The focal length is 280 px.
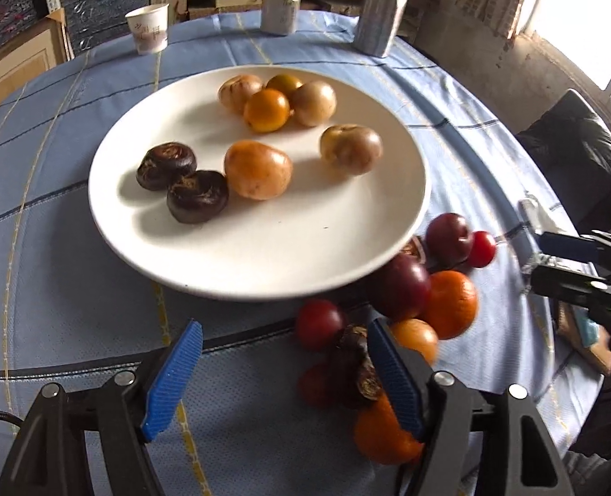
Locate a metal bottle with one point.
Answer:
(383,6)

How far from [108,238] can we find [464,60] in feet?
5.829

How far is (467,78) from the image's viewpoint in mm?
1158

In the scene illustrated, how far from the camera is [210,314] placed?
6.33 inches

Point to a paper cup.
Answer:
[148, 28]

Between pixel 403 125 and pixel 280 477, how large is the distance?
0.277 m

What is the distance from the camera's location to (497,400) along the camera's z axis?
2.56 inches

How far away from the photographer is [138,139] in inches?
7.57

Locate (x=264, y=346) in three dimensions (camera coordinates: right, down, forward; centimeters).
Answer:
(-2.4, 5.9, 15.8)

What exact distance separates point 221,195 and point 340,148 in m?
0.085

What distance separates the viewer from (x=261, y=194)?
167 mm

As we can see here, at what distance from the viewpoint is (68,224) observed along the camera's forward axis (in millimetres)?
168

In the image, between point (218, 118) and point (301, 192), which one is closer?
point (301, 192)

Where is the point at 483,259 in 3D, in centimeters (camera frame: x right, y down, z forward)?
(14.7, 0.8, 19.6)

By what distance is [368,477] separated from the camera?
12.5cm

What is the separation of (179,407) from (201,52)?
17.82 inches

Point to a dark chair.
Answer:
(581,159)

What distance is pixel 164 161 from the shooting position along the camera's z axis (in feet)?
0.552

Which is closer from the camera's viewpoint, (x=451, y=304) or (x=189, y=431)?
(x=189, y=431)

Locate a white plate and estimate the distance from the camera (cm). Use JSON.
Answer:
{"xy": [243, 272], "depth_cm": 15.3}
